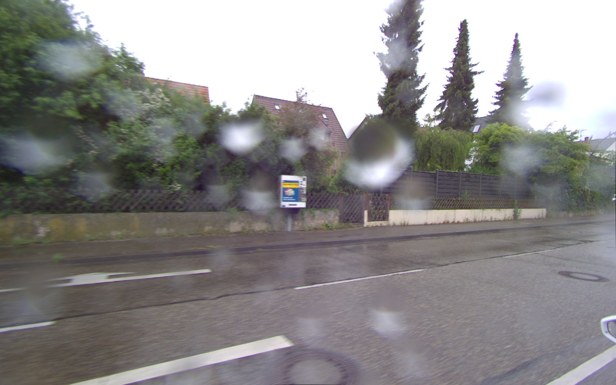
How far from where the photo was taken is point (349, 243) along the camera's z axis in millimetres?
9434

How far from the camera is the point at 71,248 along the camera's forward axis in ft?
25.1

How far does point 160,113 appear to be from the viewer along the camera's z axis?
885 cm

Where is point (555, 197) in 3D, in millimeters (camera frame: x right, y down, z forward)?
(16668, 173, 21517)

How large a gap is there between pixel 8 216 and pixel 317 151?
8956 mm

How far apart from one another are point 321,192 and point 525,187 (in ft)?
54.2

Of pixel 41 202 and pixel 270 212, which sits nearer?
pixel 41 202

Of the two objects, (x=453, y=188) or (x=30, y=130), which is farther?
(x=453, y=188)

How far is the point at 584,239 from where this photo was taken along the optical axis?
11.1 m

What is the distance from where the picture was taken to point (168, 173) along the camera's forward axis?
30.0 feet

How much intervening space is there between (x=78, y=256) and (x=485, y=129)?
2366 cm

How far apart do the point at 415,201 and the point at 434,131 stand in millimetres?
8641

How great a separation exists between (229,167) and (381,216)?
6.59 metres

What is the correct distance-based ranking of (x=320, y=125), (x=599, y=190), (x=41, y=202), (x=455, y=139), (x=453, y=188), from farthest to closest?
(x=599, y=190), (x=455, y=139), (x=453, y=188), (x=320, y=125), (x=41, y=202)

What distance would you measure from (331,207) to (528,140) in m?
16.2

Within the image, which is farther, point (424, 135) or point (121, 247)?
point (424, 135)

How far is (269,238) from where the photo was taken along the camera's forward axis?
413 inches

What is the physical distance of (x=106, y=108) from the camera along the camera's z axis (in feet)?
27.2

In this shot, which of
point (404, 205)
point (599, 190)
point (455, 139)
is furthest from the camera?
point (599, 190)

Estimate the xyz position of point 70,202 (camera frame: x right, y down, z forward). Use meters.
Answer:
(-5.90, 0.19, 7.78)

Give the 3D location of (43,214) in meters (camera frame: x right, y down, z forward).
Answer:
(-6.37, 0.45, 7.54)

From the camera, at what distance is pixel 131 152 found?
8.20 m

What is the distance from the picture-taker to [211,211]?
9536mm
